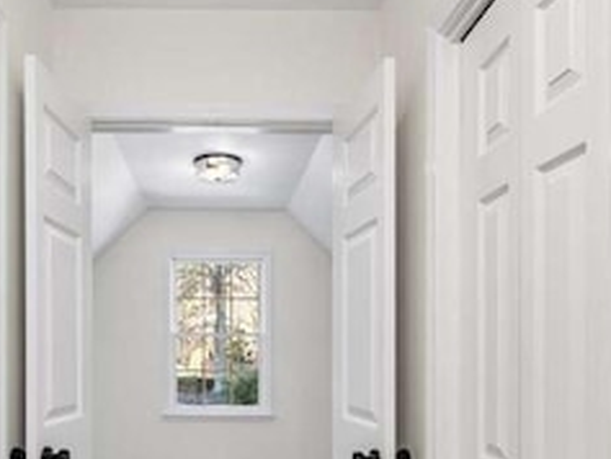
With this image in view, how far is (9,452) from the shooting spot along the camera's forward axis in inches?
70.8

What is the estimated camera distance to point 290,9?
9.02 feet

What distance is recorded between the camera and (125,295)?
260 inches

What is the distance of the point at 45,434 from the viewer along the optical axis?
6.23 ft

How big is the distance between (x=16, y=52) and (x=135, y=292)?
4668mm

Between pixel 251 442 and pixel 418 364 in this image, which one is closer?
pixel 418 364

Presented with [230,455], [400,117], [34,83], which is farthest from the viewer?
[230,455]

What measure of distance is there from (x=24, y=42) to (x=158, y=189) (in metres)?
3.88

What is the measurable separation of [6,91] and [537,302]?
1.37m

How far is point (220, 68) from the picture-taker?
8.85 feet

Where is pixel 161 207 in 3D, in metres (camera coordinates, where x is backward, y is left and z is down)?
(-6.68, 1.32, -0.18)

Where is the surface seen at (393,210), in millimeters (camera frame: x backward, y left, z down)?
(-2024, -218, -38)

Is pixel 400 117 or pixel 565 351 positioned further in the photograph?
pixel 400 117

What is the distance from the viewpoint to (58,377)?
6.78 feet

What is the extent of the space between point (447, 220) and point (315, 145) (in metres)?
3.18

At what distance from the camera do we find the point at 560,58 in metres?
1.47

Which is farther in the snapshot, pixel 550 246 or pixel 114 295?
pixel 114 295

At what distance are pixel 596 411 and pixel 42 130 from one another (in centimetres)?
153

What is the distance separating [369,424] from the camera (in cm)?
211

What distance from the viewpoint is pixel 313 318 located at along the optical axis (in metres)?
6.73

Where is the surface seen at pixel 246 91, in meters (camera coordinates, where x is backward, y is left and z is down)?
(-2.69, 0.22, -0.46)

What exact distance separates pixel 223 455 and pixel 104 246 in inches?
84.8

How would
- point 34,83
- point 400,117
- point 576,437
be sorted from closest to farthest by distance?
point 576,437 → point 34,83 → point 400,117
